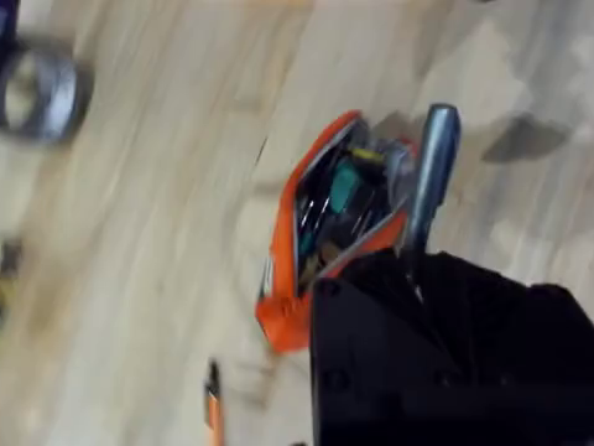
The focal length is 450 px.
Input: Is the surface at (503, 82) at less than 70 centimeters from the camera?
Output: yes
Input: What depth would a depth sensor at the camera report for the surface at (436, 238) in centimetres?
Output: approx. 46 centimeters
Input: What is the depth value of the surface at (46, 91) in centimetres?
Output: approx. 48 centimeters
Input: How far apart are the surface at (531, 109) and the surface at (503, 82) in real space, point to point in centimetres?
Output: approx. 4 centimeters
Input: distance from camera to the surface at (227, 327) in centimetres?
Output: approx. 47 centimeters
